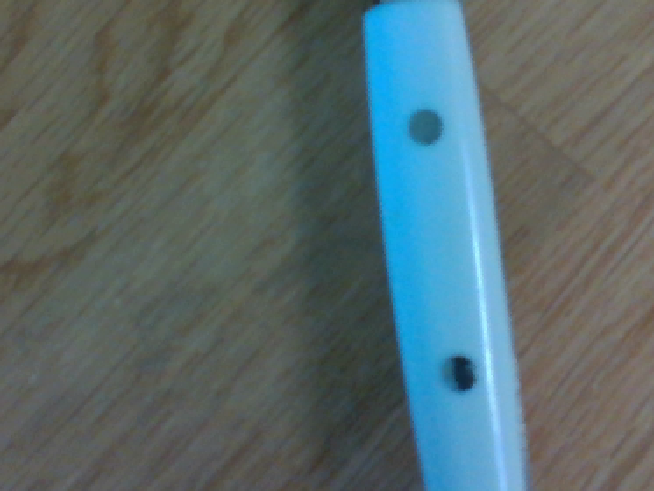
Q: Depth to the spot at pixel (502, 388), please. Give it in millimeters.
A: Maybe 145 millimeters.
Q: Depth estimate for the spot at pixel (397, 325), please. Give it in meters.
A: Estimated at 0.152 meters.
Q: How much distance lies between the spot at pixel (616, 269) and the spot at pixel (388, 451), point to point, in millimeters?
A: The distance is about 44 millimeters.
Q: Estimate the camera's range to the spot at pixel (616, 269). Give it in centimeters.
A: The depth is 16.6 centimeters.
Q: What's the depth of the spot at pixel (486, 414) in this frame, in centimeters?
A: The depth is 14.4 centimeters.
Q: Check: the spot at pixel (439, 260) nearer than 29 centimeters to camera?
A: yes
